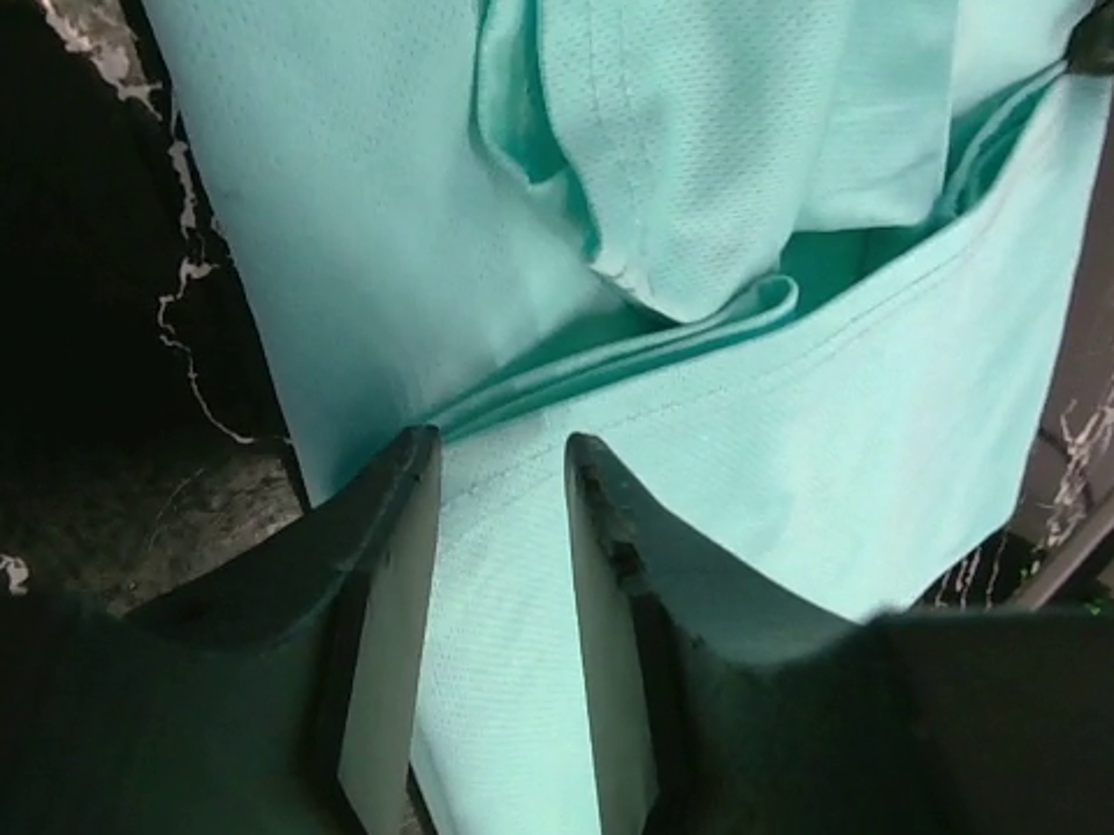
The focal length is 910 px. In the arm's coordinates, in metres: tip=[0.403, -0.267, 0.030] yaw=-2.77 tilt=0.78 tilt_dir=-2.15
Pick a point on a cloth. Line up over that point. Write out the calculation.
Cloth: pixel (632, 110)
Spot straight below the gripper: (474, 439)
Gap right in the image ≈ 0.026 m
Gap up in the image ≈ 0.053 m
Image right, in the arm's axes = (cos(yaw), sin(yaw)) = (cos(-2.77), sin(-2.77)) = (-0.932, -0.363)
Image up, in the arm's axes = (-sin(yaw), cos(yaw)) = (0.363, -0.932)
Move = gap right × image right + gap up × image up = 0.026 × (-0.932, -0.363) + 0.053 × (0.363, -0.932) = (-0.005, -0.059) m
Target = tip + move = (0.403, -0.267) + (-0.005, -0.059) = (0.398, -0.326) m
Length of the move = √((-0.005)² + (-0.059)²) = 0.059 m
Lined up already (within 0.02 m)? 0.059 ≥ 0.02, so no
